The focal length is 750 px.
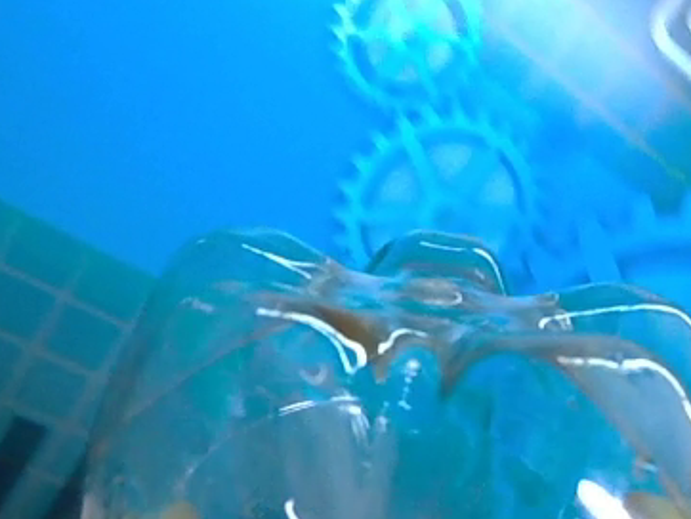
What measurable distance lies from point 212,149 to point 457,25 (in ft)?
0.469

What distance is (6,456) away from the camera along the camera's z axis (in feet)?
1.393

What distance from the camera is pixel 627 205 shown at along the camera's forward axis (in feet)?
1.458

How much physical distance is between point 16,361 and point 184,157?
14.4 centimetres

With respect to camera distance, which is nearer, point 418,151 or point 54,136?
point 54,136

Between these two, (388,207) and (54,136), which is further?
(388,207)

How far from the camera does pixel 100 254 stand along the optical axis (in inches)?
15.59

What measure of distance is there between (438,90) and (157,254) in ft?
0.570

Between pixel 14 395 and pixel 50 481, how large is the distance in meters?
0.059

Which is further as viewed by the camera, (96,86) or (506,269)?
(506,269)

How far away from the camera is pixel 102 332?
1.346 feet

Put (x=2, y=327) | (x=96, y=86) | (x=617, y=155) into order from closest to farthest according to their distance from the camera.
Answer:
(x=96, y=86) < (x=2, y=327) < (x=617, y=155)

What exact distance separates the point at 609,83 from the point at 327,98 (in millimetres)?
162

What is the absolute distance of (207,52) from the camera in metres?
0.372

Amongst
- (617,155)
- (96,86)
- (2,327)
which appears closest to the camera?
(96,86)

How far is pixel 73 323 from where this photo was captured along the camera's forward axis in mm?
405

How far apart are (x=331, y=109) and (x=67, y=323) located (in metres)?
0.181

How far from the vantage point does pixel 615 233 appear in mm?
449

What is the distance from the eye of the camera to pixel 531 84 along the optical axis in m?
0.408

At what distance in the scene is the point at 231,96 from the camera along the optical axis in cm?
38.1

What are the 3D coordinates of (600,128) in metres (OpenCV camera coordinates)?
(0.148, -0.076, 0.424)

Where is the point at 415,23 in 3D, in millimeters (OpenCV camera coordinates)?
(37, -122, 386)

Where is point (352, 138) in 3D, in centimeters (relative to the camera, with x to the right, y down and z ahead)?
(0.4, -6.5, 40.0)
